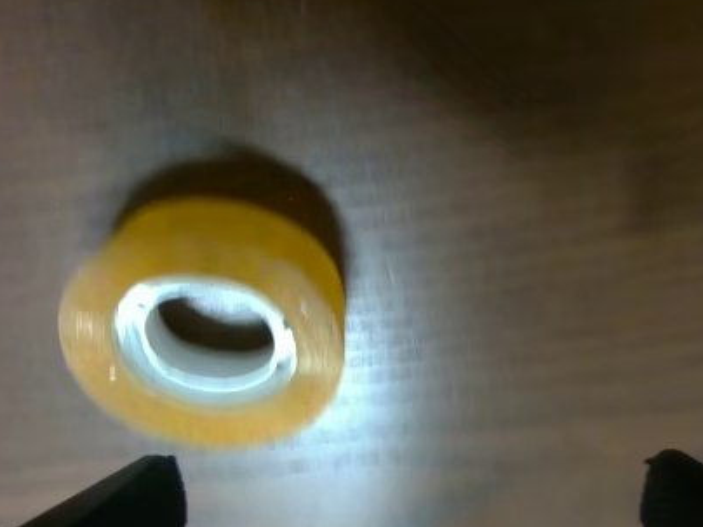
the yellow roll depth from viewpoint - 11 cm.
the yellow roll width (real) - 6 cm.
